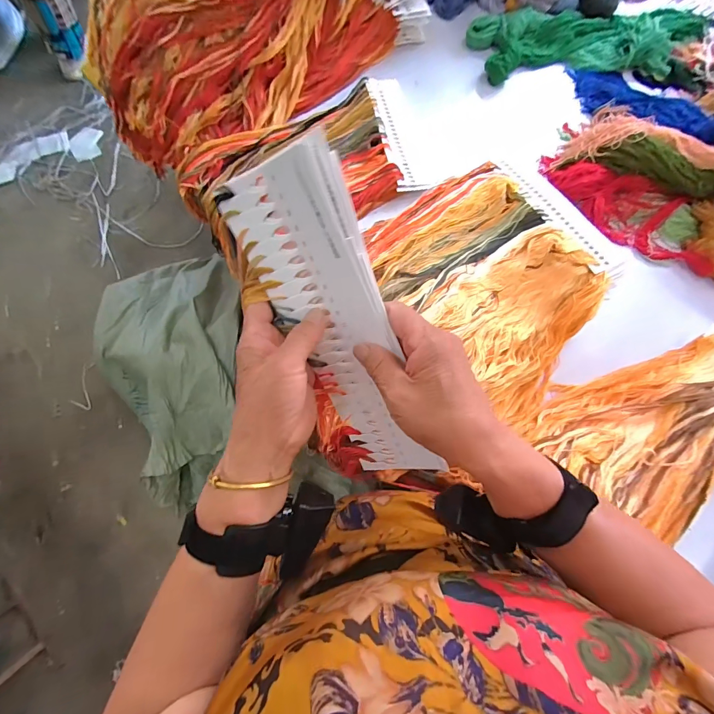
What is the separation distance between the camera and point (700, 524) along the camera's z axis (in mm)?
596

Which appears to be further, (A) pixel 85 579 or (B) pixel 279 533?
(A) pixel 85 579

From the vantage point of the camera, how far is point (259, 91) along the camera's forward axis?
0.72 metres

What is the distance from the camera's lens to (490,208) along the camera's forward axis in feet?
1.94

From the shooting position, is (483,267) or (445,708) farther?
(483,267)

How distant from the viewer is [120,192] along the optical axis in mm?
1484

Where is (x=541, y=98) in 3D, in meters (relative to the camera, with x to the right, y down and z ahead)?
(0.408, -0.571, 0.811)

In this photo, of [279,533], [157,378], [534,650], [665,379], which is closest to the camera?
[534,650]

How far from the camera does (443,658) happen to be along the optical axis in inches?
6.57

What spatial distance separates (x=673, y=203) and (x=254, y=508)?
0.90 metres

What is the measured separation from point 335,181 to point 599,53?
3.206ft

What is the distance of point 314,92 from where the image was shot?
30.48 inches

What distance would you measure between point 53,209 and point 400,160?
4.957ft

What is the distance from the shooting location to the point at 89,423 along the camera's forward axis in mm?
1242

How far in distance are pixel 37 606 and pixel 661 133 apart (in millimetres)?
1911

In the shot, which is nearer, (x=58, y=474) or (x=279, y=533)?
(x=279, y=533)

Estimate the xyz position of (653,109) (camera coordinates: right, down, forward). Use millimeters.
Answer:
(583, -488, 722)

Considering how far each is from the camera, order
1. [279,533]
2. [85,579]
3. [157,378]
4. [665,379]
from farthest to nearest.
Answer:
1. [85,579]
2. [157,378]
3. [665,379]
4. [279,533]

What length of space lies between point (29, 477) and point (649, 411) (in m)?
1.67

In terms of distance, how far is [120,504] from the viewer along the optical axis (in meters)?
1.23

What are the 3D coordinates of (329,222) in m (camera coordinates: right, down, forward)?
(-0.018, -0.086, 0.234)

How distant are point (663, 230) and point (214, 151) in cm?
87.9

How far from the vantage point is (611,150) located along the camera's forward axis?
68.3 centimetres
